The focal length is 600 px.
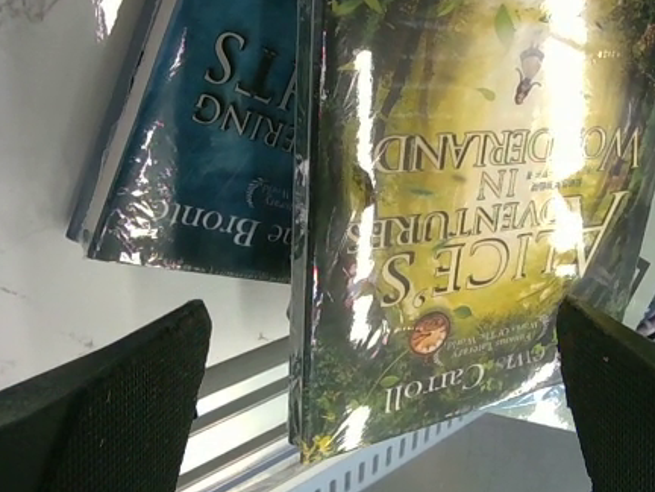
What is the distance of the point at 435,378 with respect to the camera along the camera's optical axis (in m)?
0.212

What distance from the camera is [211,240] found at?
0.215m

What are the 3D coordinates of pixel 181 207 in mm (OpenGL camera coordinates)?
(-48, 13, -203)

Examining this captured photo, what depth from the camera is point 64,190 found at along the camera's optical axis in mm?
204

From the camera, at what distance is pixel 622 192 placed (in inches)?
8.58

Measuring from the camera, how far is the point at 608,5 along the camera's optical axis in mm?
181

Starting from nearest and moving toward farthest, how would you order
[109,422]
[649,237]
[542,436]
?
[109,422]
[649,237]
[542,436]

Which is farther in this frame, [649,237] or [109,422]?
[649,237]

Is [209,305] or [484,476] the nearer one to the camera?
[209,305]

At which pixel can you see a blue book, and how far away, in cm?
(217, 93), 19.3 cm

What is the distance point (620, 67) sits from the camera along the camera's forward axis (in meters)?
0.193

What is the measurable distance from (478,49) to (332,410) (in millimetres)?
122

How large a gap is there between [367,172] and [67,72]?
9.9 cm

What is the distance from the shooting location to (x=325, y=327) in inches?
7.20

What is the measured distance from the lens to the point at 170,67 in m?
0.182

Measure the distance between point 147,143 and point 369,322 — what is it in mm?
88

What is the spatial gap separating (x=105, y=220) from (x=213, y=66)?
0.059m

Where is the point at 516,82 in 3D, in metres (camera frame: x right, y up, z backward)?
(0.058, 0.050, -0.178)
